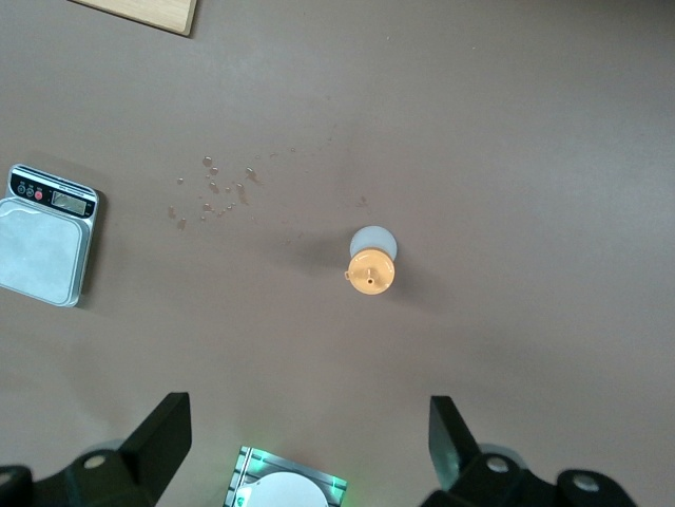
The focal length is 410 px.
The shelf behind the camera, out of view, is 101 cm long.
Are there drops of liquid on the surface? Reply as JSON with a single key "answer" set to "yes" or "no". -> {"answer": "yes"}
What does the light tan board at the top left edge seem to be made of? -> It seems to be made of wood.
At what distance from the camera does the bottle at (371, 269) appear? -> It's roughly 18.2 in from the lens.
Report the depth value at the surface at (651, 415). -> Somewhere near 25.0 in.
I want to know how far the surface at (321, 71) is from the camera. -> Close to 22.9 in.
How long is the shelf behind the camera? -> 101 cm
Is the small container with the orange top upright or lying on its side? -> Upright
